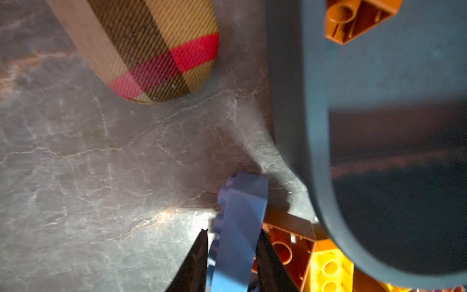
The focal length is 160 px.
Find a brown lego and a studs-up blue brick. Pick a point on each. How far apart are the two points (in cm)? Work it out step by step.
Brown lego: pixel (289, 230), depth: about 9.2 cm
Studs-up blue brick: pixel (242, 198), depth: about 8.0 cm
Offset in the image plane: about 3.4 cm
Depth offset = 9.2 - 8.0 = 1.2 cm
Straight-line distance = sqrt(offset in the image plane^2 + depth offset^2) = sqrt(3.4^2 + 1.2^2) = 3.6 cm
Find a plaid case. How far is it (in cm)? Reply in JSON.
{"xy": [146, 44], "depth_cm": 6.5}
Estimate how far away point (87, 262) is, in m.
0.113
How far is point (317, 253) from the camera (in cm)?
11.2
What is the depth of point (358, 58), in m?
0.101
